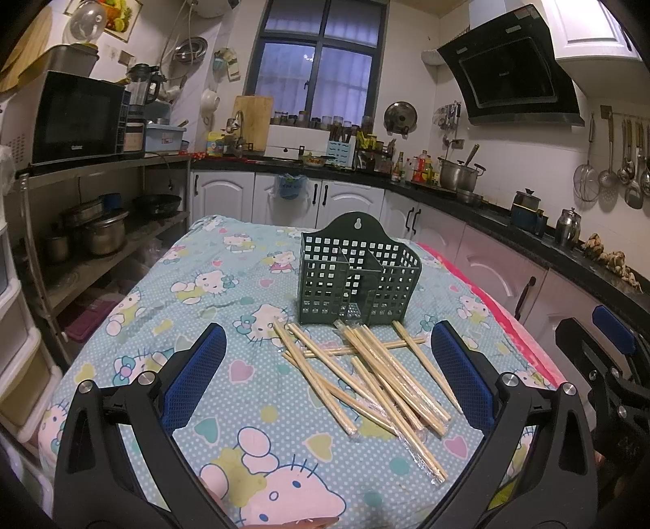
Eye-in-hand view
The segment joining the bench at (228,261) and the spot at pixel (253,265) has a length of 61 mm.
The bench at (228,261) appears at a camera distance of 523 mm.
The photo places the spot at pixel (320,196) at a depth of 1512 mm.
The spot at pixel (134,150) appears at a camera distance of 735 mm.
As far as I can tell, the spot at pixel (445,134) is 1684 mm from the camera.
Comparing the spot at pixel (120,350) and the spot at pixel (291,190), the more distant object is the spot at pixel (291,190).
